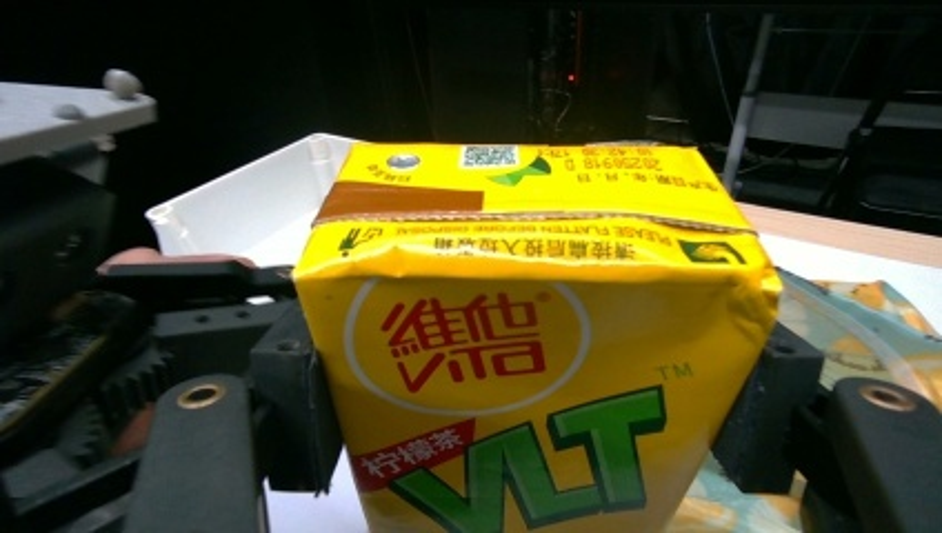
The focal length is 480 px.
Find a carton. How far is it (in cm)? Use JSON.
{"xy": [534, 334], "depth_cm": 6.7}
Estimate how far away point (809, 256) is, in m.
0.407
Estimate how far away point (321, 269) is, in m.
0.061
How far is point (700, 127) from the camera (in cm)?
194.1
